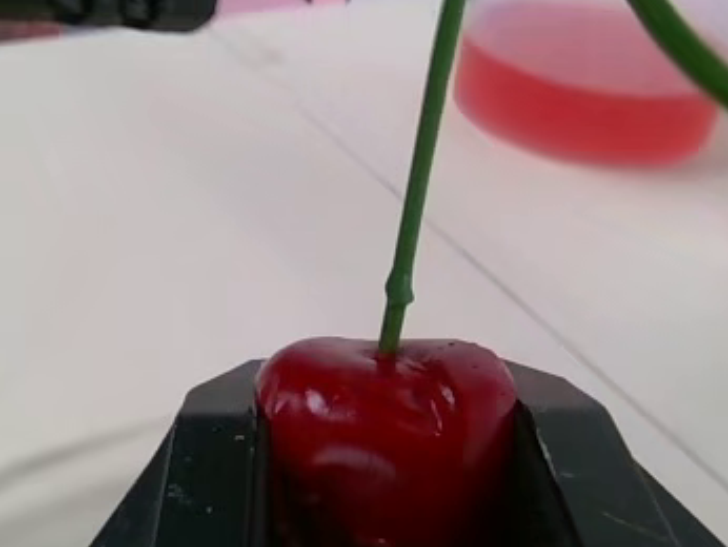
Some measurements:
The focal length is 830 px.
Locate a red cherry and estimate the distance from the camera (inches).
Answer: (379, 474), 3 inches
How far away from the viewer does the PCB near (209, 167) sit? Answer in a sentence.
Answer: There isn't a PCB in this view.
